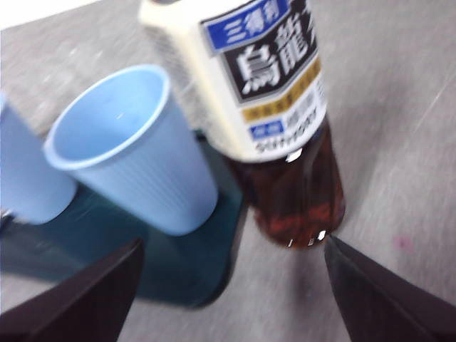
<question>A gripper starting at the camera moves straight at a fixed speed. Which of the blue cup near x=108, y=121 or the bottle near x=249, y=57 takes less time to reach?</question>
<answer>the bottle</answer>
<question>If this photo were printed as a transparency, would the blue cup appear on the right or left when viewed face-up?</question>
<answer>left</answer>
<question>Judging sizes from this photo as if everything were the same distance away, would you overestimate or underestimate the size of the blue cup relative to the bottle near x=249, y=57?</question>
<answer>underestimate</answer>
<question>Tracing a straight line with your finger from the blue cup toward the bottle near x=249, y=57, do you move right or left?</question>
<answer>right</answer>
